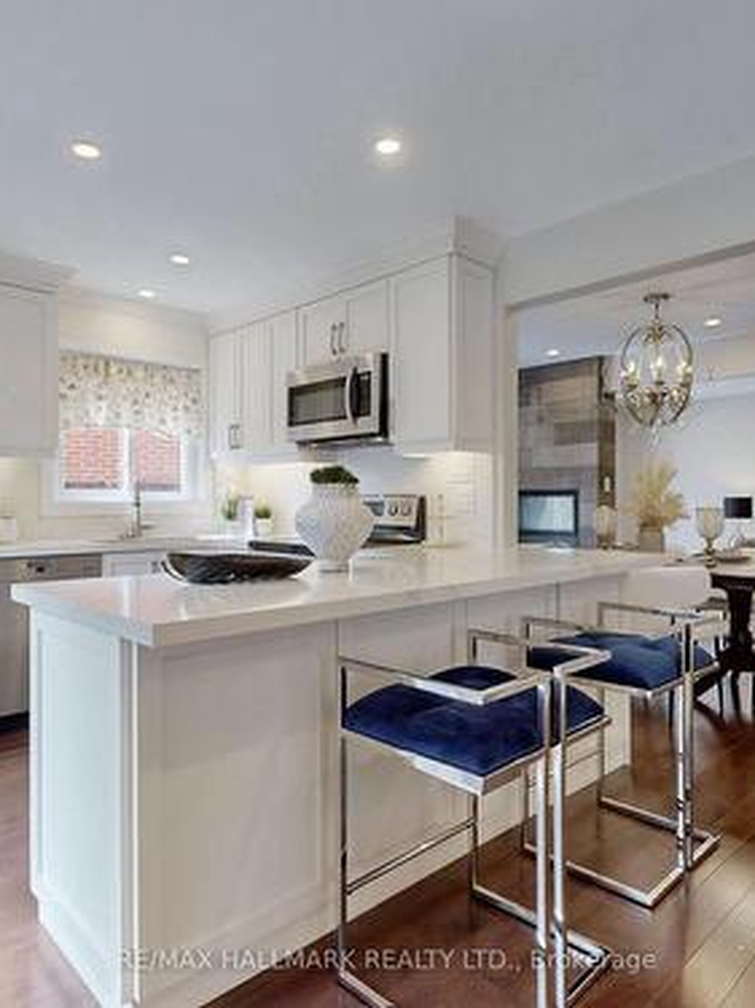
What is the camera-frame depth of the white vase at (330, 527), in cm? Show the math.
Opposite edges: (334, 483), (334, 571)
Real span parallel to the image plane ~ 27.1 cm
Apparent span = 571 - 483 = 88 px
Focal length ~ 670 px
Distance from the camera = focal length * real span / apparent span = 670 * 27.1 / 88 = 206.3 cm
